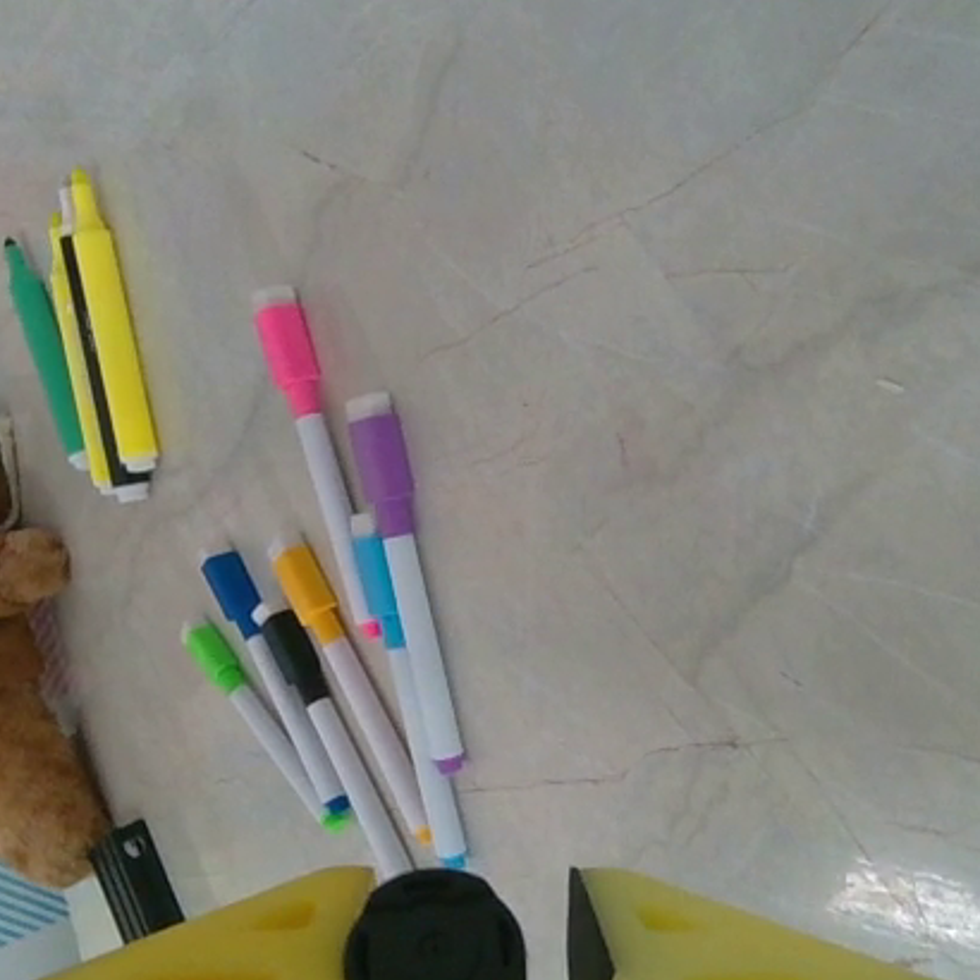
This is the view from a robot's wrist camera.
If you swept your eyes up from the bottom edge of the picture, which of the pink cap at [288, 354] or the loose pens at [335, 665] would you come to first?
The loose pens.
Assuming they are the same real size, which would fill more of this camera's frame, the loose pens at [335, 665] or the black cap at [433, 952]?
The black cap.
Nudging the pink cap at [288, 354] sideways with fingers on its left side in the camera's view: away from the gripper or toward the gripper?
Toward the gripper.
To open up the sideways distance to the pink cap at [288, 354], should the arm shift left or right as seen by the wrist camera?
Right.
